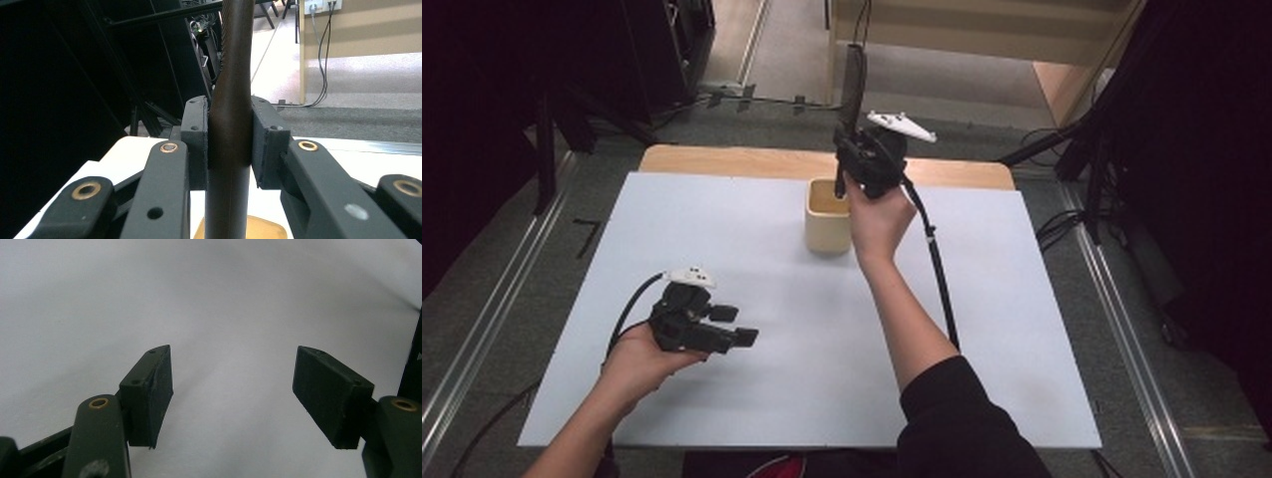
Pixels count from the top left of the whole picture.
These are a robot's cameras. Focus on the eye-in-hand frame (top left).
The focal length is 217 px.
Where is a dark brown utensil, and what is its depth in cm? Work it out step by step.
Pixel: (231, 123)
Opposite edges: (209, 118), (252, 120)
Size in the image = sqrt((252 - 209)^2 + (120 - 118)^2) = 43 px
Actual size: about 1.9 cm
Distance from the camera = focal length * actual size / size in the image = 217 * 1.9 / 43 = 9.6 cm
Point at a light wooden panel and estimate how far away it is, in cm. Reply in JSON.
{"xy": [367, 25], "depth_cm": 105.7}
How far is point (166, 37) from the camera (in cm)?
122.9
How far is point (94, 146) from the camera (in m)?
1.199
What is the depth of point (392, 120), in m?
1.189
